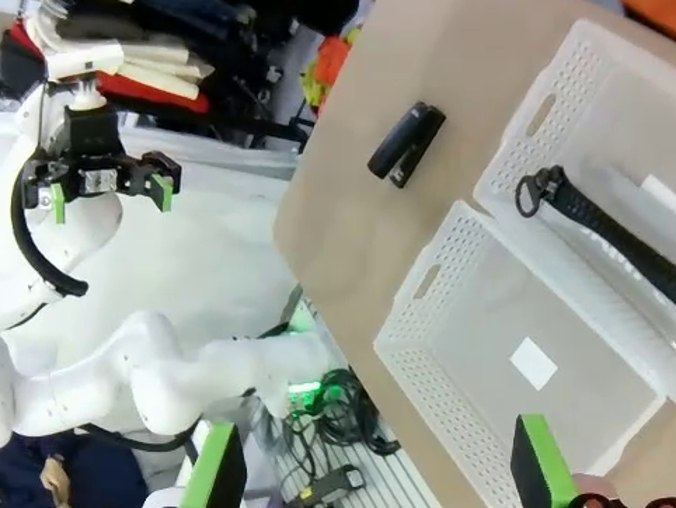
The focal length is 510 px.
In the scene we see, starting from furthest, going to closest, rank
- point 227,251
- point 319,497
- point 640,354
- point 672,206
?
point 227,251
point 319,497
point 672,206
point 640,354

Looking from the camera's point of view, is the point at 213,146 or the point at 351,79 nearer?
the point at 351,79

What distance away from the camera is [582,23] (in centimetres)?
40.4

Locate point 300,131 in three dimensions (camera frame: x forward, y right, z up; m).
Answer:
(2.376, -0.180, 0.583)

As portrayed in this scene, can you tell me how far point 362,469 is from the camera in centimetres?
91.2

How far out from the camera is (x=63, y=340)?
1879mm

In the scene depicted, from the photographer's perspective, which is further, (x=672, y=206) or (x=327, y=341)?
(x=327, y=341)

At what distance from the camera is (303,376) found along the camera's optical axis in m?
0.98

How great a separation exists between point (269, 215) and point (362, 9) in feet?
3.17

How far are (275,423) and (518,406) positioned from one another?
0.77 metres

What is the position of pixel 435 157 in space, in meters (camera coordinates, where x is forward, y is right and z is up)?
(0.652, 0.126, 0.127)

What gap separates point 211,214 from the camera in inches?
76.78

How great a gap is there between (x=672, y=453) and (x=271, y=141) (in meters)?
2.63

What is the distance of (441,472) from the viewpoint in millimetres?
596

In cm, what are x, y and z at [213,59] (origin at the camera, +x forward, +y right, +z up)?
(183.2, -48.2, 74.8)

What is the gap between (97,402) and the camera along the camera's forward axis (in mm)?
788

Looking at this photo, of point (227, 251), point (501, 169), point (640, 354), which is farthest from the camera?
point (227, 251)

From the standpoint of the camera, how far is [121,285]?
190.7 centimetres

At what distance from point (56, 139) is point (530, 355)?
54.5 cm

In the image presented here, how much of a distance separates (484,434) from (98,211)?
0.55 m

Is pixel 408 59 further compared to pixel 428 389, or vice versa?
pixel 408 59

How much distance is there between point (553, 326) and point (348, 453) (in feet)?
1.93

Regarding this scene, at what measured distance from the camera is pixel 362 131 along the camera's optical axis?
0.78 m
